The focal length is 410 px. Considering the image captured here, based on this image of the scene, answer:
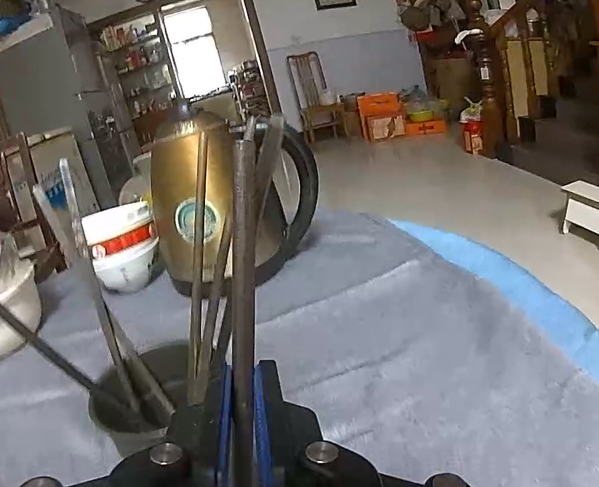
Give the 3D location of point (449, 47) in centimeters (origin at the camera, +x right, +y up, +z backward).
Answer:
(194.3, 242.3, -451.6)

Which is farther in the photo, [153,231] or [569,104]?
[569,104]

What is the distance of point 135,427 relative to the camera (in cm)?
19.4

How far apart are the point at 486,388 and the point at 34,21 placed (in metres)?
3.182

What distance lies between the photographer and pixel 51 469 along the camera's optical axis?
0.258m

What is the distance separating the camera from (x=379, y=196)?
2.556 m

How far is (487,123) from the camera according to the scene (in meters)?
2.905

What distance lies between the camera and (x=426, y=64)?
14.998 ft

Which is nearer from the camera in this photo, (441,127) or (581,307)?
(581,307)

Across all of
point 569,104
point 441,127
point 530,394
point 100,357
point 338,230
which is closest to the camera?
point 530,394

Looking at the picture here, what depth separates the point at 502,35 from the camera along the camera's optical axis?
97.42 inches

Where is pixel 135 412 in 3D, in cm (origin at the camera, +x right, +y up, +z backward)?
(-9.0, -9.5, -20.4)

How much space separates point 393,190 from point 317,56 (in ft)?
8.232

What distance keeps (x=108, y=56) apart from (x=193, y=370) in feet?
14.363

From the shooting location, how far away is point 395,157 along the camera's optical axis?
3.370m

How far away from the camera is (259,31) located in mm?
4163

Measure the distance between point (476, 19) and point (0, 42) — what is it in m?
3.468

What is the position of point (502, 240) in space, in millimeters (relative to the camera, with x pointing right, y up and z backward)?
(941, 23, -1741)

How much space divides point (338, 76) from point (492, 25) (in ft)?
7.297

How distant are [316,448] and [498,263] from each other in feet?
1.381

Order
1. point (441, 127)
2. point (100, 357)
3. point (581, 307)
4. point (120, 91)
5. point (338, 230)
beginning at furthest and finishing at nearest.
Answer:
point (441, 127), point (120, 91), point (581, 307), point (338, 230), point (100, 357)

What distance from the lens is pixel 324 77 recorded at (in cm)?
443.8

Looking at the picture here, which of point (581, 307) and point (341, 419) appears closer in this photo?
point (341, 419)
